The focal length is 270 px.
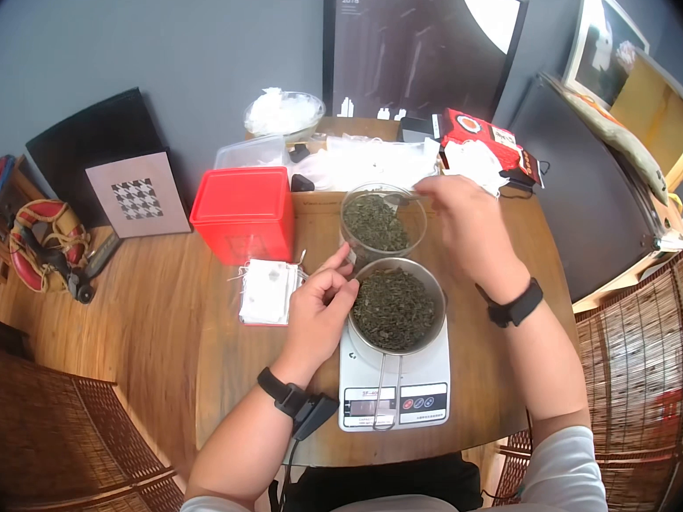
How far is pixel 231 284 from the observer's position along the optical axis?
0.39 meters

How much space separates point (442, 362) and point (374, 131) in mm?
482

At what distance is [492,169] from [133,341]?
1409mm

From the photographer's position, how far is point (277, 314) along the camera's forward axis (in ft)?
1.16

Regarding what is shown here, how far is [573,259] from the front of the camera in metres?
0.80

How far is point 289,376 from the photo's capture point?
281mm

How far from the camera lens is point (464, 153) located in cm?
45.3

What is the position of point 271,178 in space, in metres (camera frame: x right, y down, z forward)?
(-0.092, -0.102, 0.341)

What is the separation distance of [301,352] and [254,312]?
10.8 cm

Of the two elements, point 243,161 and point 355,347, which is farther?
point 243,161

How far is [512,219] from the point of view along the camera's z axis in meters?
0.48

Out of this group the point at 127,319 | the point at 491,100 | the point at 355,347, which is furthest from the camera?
the point at 127,319

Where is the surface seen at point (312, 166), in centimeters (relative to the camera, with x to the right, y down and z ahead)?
(-4.9, -15.4, 44.8)

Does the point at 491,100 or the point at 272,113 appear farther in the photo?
the point at 491,100

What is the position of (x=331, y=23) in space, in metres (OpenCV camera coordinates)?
(-0.024, -0.687, 0.581)

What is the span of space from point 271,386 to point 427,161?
1.420 ft

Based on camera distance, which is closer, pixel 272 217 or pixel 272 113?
pixel 272 217

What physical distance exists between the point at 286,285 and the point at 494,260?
0.861 feet

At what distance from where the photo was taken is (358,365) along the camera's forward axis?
0.34m

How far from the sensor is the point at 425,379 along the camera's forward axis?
32.6cm

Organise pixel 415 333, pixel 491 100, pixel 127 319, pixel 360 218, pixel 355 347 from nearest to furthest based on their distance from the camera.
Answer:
pixel 415 333 < pixel 355 347 < pixel 360 218 < pixel 491 100 < pixel 127 319

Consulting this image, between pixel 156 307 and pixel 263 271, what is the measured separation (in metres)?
0.98

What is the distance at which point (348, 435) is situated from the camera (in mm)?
305
